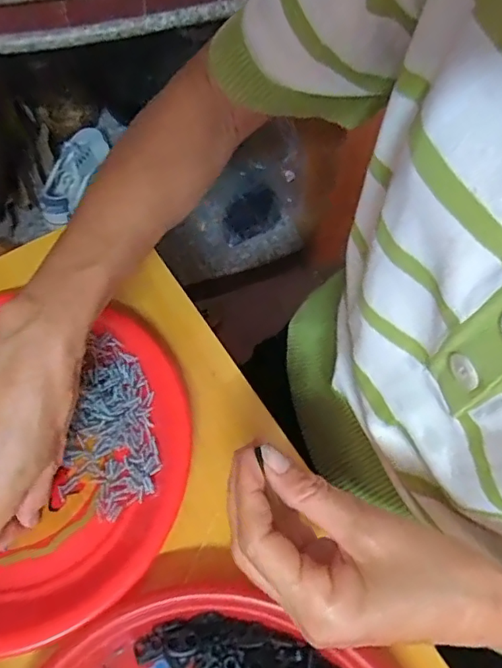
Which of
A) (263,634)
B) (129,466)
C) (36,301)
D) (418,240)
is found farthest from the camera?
(129,466)

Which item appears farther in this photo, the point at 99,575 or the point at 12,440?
the point at 99,575

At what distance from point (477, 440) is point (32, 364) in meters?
0.22

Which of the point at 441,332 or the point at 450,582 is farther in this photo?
the point at 441,332

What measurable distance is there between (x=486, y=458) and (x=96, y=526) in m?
0.23

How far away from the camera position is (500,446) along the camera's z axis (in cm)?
25.6

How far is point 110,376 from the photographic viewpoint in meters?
0.37

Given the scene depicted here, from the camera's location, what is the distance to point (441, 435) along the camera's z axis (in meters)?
0.29

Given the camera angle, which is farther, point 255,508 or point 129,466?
point 129,466

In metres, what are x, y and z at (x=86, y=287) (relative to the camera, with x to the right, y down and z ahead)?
(-0.092, -0.025, 0.285)

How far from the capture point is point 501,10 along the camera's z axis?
0.683ft

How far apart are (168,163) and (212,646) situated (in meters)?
0.28

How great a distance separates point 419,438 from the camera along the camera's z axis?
0.30 meters

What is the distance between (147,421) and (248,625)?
0.454 ft

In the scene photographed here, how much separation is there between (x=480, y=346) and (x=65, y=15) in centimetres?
47.0

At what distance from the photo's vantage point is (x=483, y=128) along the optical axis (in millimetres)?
211

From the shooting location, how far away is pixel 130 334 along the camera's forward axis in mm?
376

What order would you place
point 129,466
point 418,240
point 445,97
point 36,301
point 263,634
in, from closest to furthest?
point 445,97, point 418,240, point 36,301, point 263,634, point 129,466

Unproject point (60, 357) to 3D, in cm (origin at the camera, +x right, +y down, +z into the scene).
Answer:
(-10.2, 1.3, 27.2)

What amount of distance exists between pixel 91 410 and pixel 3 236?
0.70 m

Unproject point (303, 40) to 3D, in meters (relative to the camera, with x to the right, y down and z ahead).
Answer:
(0.026, -0.155, 0.283)

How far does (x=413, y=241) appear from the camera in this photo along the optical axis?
246 mm

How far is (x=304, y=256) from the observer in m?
0.97
